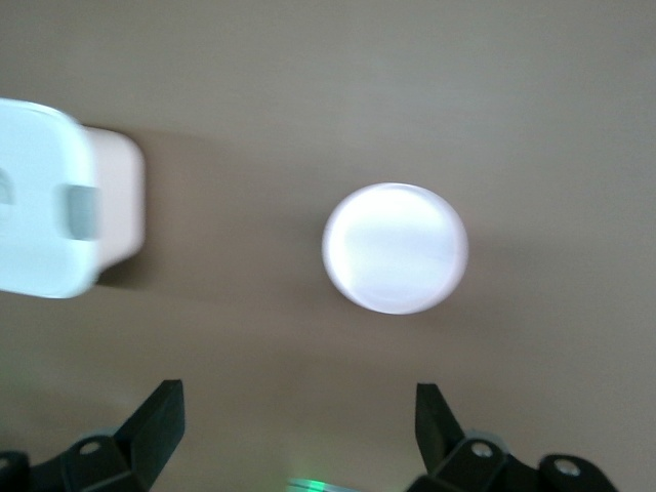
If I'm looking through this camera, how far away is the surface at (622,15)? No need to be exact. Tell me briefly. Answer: 46 cm or so.
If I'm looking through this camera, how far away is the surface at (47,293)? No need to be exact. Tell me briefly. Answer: 50 cm or so.
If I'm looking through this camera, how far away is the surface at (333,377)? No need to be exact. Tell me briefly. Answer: 63 cm or so.
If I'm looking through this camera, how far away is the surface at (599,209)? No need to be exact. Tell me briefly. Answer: 51 cm or so.
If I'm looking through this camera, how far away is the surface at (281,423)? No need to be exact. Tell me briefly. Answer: 66 cm or so.
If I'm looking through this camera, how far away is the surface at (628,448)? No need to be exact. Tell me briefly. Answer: 57 cm or so.
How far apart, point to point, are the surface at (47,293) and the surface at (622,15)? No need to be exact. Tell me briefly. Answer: Around 78 cm, point to point.
